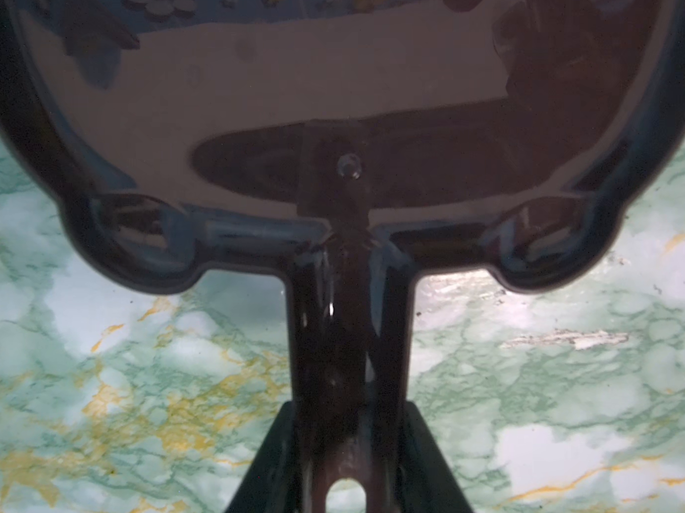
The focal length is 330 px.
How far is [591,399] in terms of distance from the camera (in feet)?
0.439

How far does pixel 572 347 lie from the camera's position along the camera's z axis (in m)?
0.125

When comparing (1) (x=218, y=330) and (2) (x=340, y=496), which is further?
(1) (x=218, y=330)

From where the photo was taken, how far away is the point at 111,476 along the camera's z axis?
16.1 cm

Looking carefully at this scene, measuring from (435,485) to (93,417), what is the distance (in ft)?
0.497

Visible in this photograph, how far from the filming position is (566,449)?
0.144 meters

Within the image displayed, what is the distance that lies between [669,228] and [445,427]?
0.104 meters

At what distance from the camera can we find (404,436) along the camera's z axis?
0.078m

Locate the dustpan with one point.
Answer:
(262, 81)

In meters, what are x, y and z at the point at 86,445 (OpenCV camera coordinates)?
(-0.112, 0.077, 0.155)

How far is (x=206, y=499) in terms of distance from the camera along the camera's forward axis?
164 millimetres

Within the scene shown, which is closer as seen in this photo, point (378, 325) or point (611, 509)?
point (378, 325)

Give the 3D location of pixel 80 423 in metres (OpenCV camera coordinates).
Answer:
(-0.112, 0.066, 0.150)

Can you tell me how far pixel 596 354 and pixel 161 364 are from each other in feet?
0.548

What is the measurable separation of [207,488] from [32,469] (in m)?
0.079

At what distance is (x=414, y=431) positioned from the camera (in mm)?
77

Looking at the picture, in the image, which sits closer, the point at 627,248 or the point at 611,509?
the point at 627,248

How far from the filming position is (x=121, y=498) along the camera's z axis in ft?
0.546
